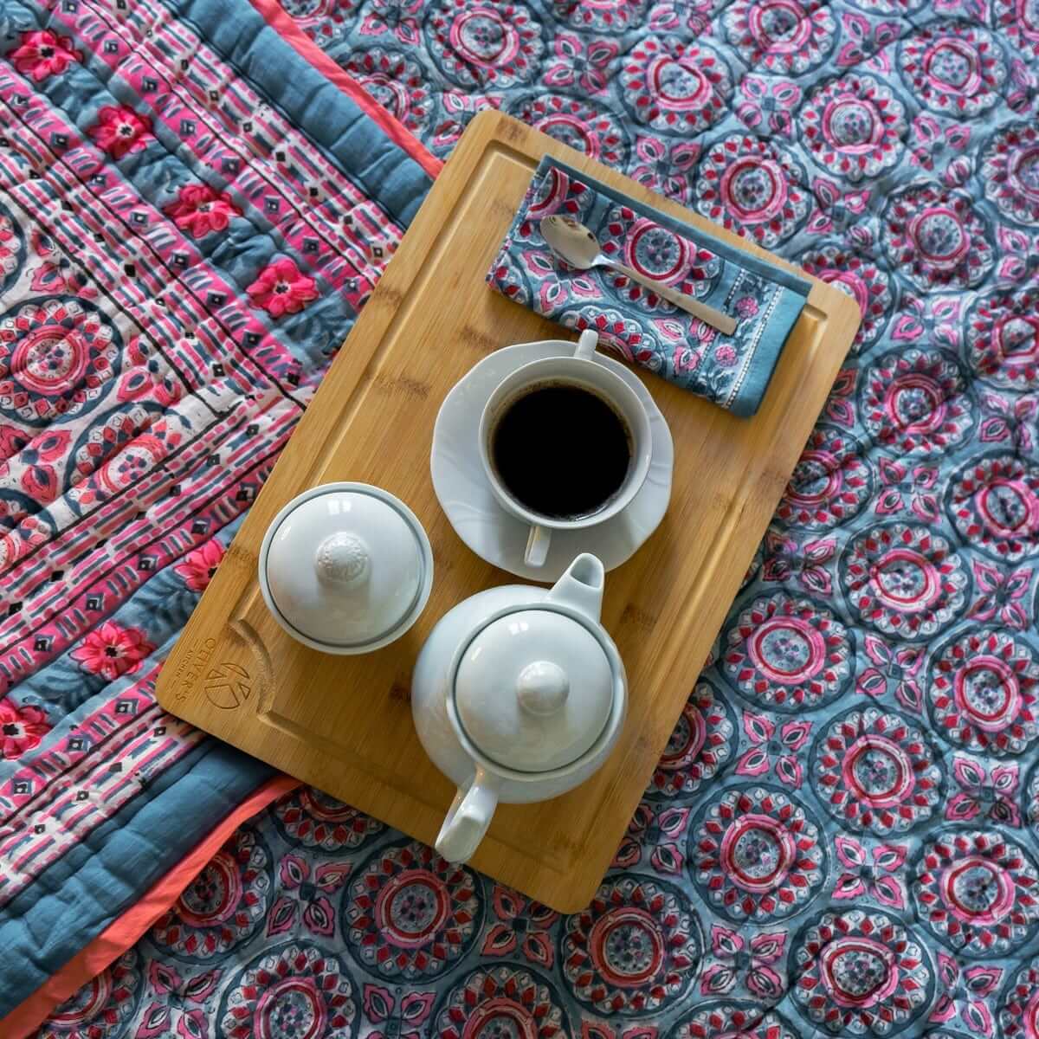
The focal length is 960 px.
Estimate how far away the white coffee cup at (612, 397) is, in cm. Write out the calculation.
Edge pixels: (495, 495), (640, 397)
Actual size ~ 13.1 cm
Size in the image = sqrt((640 - 495)**2 + (495 - 397)**2) = 175 px
Depth = focal length * actual size / size in the image = 960 * 13.1 / 175 = 71.9 cm
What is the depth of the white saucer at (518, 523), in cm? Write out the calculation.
Edge pixels: (550, 340), (550, 582)
Actual size ~ 18.8 cm
Size in the image = 582 - 340 = 242 px
Depth = focal length * actual size / size in the image = 960 * 18.8 / 242 = 74.6 cm
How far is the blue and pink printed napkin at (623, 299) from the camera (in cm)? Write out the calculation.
Edge pixels: (511, 222), (781, 352)
Actual size ~ 25.0 cm
Size in the image = sqrt((781 - 511)**2 + (352 - 222)**2) = 300 px
Depth = focal length * actual size / size in the image = 960 * 25.0 / 300 = 80.0 cm
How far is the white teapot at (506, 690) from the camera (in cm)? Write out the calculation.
Edge pixels: (469, 596), (468, 862)
Actual size ~ 17.2 cm
Size in the image = sqrt((469 - 468)**2 + (862 - 596)**2) = 266 px
Depth = focal length * actual size / size in the image = 960 * 17.2 / 266 = 62.1 cm
